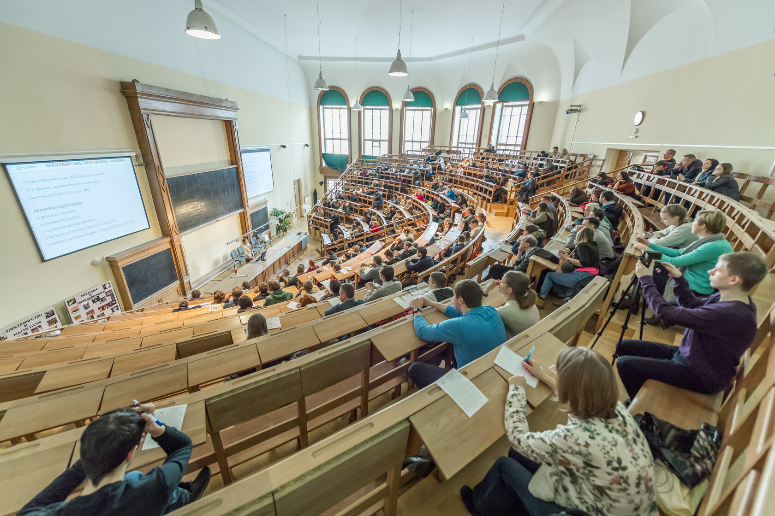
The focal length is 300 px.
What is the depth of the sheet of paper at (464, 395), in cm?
146.8
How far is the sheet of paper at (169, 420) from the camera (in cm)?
146.4
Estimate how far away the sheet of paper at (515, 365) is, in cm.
166.4
